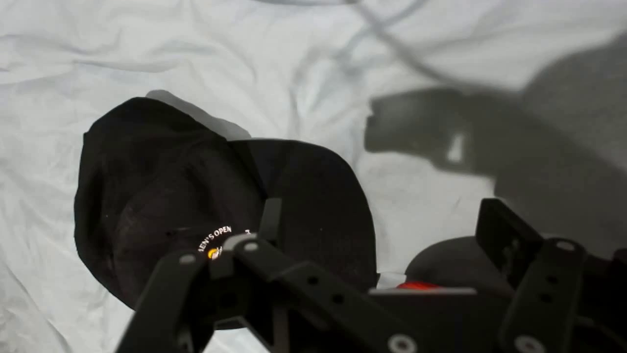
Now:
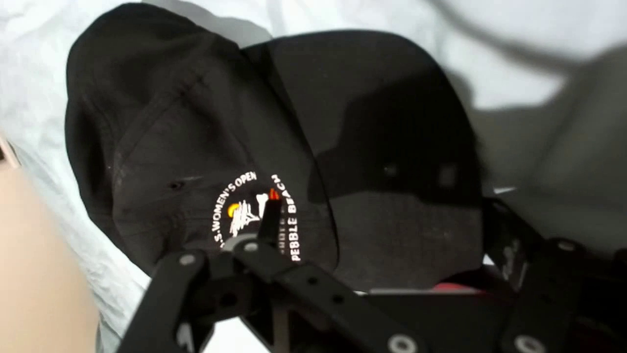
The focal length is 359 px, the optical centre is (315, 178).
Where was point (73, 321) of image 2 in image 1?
out of view
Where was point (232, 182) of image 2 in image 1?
[211, 233]
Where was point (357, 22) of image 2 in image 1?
[309, 140]
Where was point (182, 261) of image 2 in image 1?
on the gripper
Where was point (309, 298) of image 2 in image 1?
on the gripper
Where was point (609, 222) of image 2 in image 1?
[438, 267]
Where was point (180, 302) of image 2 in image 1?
on the gripper
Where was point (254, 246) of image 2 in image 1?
on the gripper
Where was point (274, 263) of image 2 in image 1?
on the gripper
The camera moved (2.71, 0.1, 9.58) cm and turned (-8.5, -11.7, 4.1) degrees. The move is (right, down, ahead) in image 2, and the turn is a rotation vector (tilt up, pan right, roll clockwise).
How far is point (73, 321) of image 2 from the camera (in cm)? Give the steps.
In image 1: out of view, so can't triangulate
Depth by eye ≈ 115.2 cm
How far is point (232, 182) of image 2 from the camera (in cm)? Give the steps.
In image 1: (211, 233)
Lens distortion: small
Corrected for the turn = (211, 233) rotated by (8.5, 11.7, -4.1) degrees = (290, 183)
Shift in x = 290 - 232 = 58 px
Pixels from centre = 290 - 315 = -25 px
Depth = (focal length · move right - pixels from centre · move ahead) / shift = (359 · 2.71 - (-25) · 9.58) / 58 = (972.89 - (-239.5)) / 58 = 1212.39 / 58 = 20.9 cm
